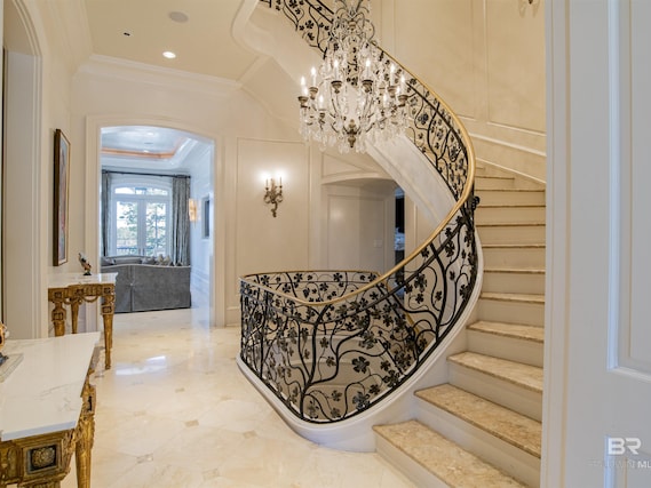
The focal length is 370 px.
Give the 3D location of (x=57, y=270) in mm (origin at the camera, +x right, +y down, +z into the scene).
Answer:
(-2950, 290, 4037)

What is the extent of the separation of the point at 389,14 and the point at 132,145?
7.23 metres

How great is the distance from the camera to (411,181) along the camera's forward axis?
4.15m

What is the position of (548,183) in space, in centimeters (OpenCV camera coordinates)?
(70, -19, 119)

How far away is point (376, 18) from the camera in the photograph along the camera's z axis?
5.29m

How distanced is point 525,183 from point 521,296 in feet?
7.15

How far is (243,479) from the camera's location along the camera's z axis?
2193 mm

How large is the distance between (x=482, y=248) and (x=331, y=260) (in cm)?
377

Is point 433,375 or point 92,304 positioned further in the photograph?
point 92,304

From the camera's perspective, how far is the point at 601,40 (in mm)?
1000

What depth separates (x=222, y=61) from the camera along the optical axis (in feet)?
16.9

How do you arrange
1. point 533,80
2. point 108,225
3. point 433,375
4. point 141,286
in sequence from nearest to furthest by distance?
point 433,375, point 533,80, point 141,286, point 108,225

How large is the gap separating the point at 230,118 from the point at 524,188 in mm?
4395

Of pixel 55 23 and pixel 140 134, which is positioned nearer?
pixel 55 23

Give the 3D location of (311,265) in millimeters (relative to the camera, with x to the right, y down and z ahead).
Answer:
(-245, 381, 6508)

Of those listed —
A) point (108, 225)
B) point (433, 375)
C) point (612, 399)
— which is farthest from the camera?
point (108, 225)

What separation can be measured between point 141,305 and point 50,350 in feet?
19.9

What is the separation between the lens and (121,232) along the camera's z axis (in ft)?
36.8

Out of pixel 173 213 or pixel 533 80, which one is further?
pixel 173 213

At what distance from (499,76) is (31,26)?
16.9 ft

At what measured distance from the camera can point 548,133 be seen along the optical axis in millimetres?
1188

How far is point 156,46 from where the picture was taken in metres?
4.76

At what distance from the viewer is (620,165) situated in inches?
38.1
